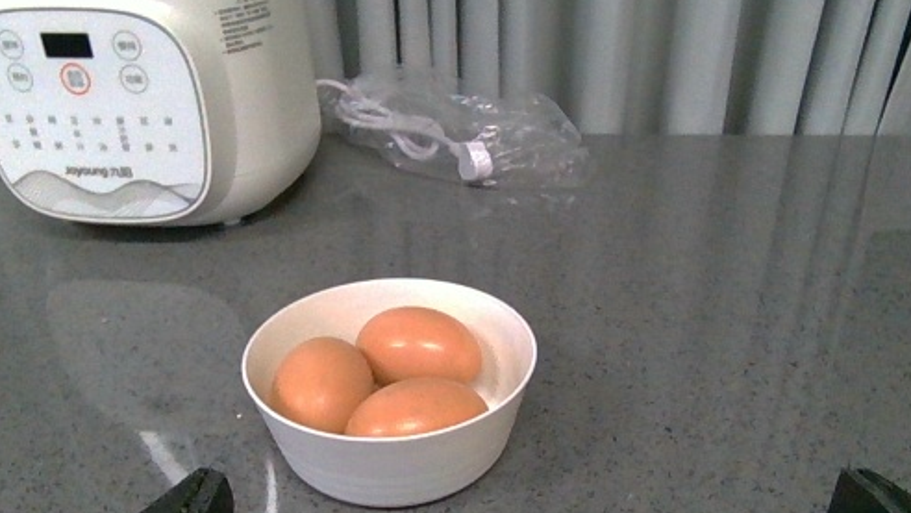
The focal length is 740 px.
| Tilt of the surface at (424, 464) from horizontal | 75 deg |
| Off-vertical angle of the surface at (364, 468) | 15 deg |
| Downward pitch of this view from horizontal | 26 deg |
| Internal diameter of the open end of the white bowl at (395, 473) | 11.0cm |
